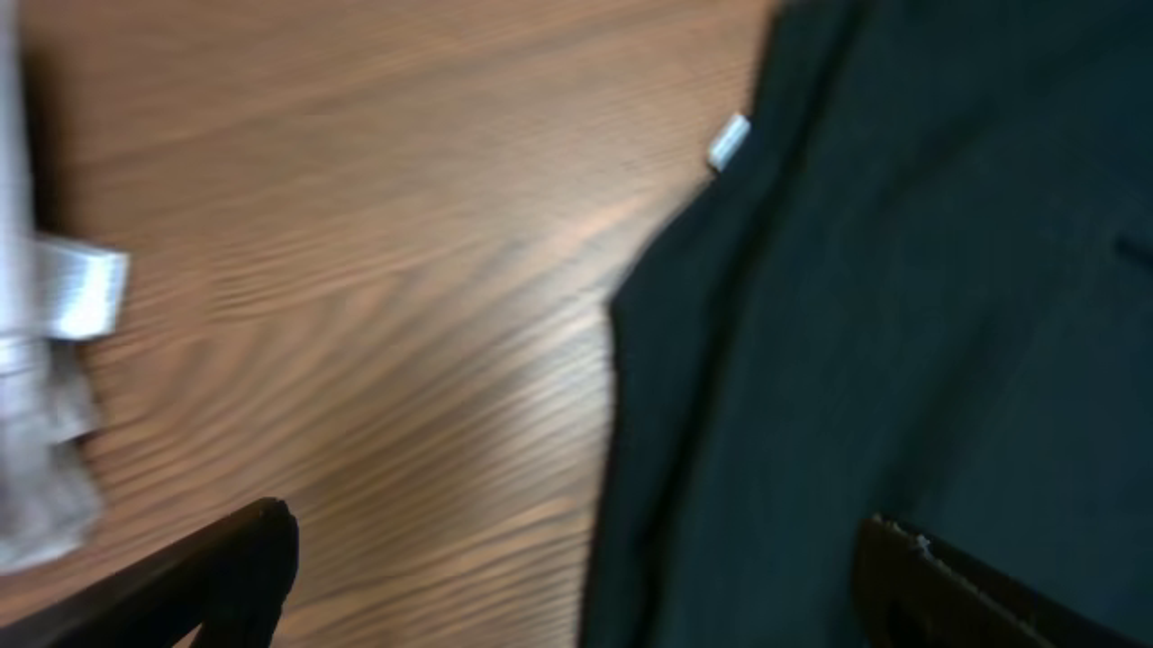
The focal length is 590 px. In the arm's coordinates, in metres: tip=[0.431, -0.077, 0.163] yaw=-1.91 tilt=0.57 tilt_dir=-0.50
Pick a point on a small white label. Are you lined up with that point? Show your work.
Small white label: pixel (726, 143)
Going straight down, the gripper lands at: (536, 441)
Offset right in the picture ≈ 0.089 m
Offset up in the picture ≈ 0.143 m
Picture right, in the arm's axes = (cos(yaw), sin(yaw)) = (cos(-1.91), sin(-1.91)) = (-0.333, -0.943)
Picture up, in the arm's axes = (-sin(yaw), cos(yaw)) = (0.943, -0.333)
Move = offset right * picture right + offset up * picture up = 0.089 * (-0.333, -0.943) + 0.143 * (0.943, -0.333) = (0.105, -0.132) m
Target = tip + move = (0.431, -0.077) + (0.105, -0.132) = (0.536, -0.209) m
Length of the move = sqrt(0.105^2 + (-0.132)^2) = 0.169 m
Lined up (within 0.02 m)? 0.169 >= 0.02, so no
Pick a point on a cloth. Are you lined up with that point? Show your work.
Cloth: pixel (883, 308)
Going straight down, the gripper lands at: (536, 441)
Offset right in the picture ≈ 0.167 m
Offset up in the picture ≈ 0.064 m
Picture right, in the arm's axes = (cos(yaw), sin(yaw)) = (cos(-1.91), sin(-1.91)) = (-0.333, -0.943)
Picture up, in the arm's axes = (-sin(yaw), cos(yaw)) = (0.943, -0.333)
Move = offset right * picture right + offset up * picture up = 0.167 * (-0.333, -0.943) + 0.064 * (0.943, -0.333) = (0.005, -0.179) m
Target = tip + move = (0.431, -0.077) + (0.005, -0.179) = (0.436, -0.256) m
Length of the move = sqrt(0.005^2 + (-0.179)^2) = 0.179 m
Lined up (within 0.02 m)? 0.179 >= 0.02, so no
